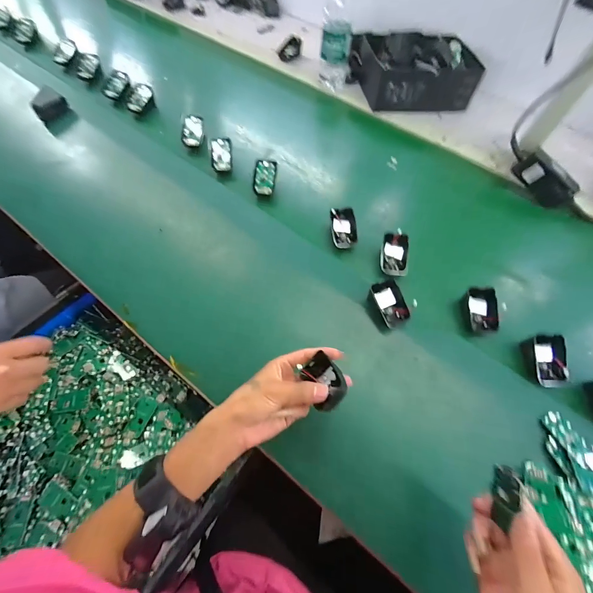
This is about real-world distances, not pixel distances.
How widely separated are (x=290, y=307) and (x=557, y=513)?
441 mm

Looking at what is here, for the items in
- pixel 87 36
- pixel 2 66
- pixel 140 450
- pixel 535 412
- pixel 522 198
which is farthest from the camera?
pixel 87 36

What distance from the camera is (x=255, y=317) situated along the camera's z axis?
0.549 m

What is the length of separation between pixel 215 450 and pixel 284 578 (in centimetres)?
29.2

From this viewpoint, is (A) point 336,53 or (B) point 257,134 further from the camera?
(B) point 257,134

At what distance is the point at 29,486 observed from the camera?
1.455 feet

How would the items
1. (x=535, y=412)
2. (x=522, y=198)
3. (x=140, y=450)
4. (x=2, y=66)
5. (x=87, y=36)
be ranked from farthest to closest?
(x=87, y=36) → (x=2, y=66) → (x=522, y=198) → (x=140, y=450) → (x=535, y=412)

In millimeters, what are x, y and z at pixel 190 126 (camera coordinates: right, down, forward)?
(-223, -359, 626)

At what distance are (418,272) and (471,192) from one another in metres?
0.258

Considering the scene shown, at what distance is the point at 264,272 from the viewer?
55.2cm

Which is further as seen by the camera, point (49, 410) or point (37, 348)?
point (49, 410)

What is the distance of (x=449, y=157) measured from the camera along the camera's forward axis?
2.474 ft

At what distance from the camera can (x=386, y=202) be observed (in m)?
0.915

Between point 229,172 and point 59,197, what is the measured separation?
31.8 centimetres

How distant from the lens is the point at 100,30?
4.676ft

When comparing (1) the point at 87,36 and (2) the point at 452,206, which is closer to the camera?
(2) the point at 452,206

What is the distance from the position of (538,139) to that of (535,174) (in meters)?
0.060

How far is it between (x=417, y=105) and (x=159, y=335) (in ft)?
2.463

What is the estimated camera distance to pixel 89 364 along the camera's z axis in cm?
51.2

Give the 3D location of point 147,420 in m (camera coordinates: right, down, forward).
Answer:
(-0.241, 0.201, 0.481)

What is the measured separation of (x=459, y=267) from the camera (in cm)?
79.9

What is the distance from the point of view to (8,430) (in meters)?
0.475

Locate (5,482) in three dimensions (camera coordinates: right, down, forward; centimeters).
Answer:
(-44.1, 28.3, 44.9)
